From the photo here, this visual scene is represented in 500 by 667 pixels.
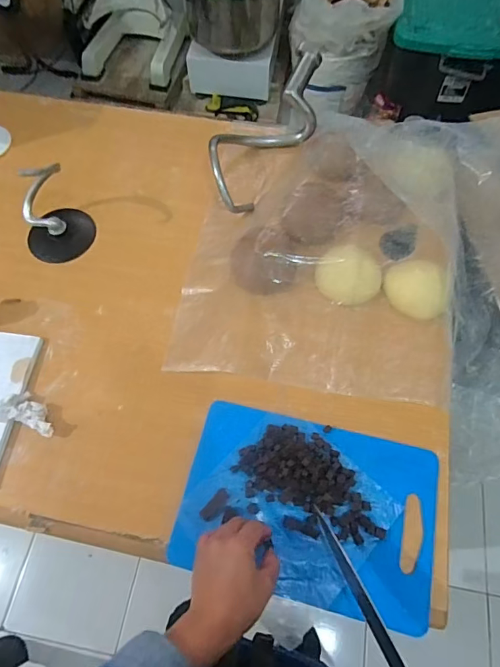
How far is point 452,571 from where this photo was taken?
1.14 meters

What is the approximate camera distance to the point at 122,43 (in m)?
1.96

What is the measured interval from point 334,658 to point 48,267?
43.53 inches

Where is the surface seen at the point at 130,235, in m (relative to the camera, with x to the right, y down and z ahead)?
(-0.195, -0.160, 0.713)

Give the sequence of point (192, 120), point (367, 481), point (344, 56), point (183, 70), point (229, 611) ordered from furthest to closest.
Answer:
point (183, 70)
point (344, 56)
point (192, 120)
point (367, 481)
point (229, 611)

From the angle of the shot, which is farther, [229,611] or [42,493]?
[42,493]

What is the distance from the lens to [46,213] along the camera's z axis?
2.339 feet

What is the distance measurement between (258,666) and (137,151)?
0.81m

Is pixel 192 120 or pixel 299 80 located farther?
pixel 192 120

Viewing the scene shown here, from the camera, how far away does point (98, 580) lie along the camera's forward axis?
1147 millimetres

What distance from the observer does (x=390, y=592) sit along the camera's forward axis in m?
0.48

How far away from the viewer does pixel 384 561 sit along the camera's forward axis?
502 mm

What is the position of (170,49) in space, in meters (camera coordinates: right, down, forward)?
(-0.332, -1.187, 1.820)

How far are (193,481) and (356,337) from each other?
28.9 centimetres

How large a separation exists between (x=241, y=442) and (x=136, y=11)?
2054mm

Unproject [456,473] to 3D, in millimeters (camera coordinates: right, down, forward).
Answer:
(316, 213, 665)

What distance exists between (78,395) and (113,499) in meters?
0.15

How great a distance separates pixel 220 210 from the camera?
2.367ft

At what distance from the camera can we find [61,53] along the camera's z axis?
1.89 meters

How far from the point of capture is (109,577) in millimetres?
1149

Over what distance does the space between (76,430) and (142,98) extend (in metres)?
1.80

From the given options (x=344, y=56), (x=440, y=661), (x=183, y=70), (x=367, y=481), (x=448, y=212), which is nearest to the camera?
(x=367, y=481)

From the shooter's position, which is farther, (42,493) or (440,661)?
(440,661)
